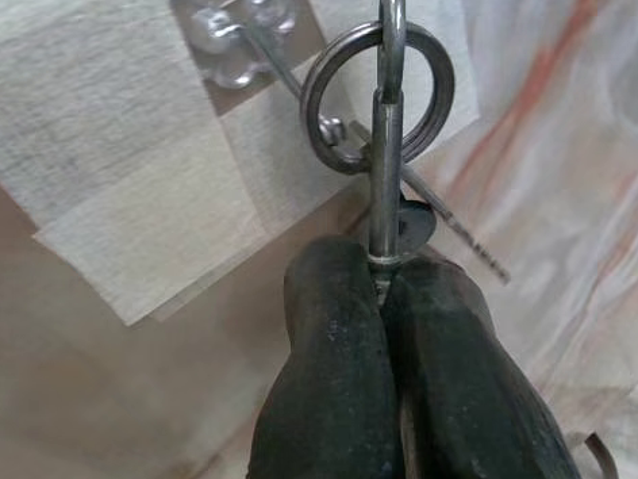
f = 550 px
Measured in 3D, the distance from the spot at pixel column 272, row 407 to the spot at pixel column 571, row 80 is 14.6 centimeters.
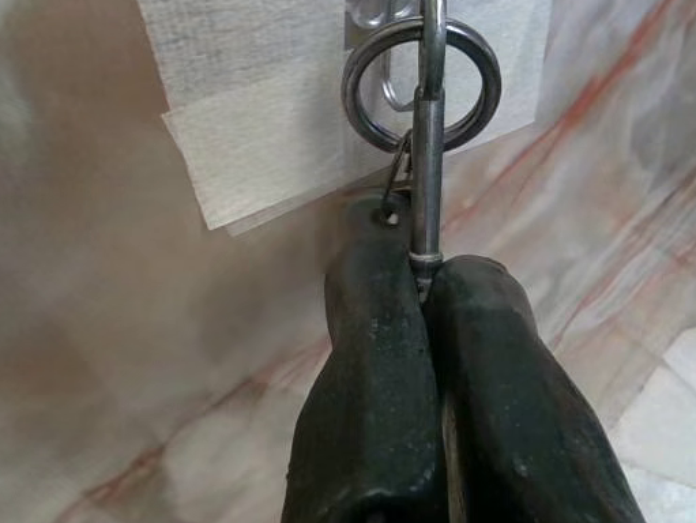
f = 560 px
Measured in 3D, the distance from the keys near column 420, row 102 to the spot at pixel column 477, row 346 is 4.6 centimeters.
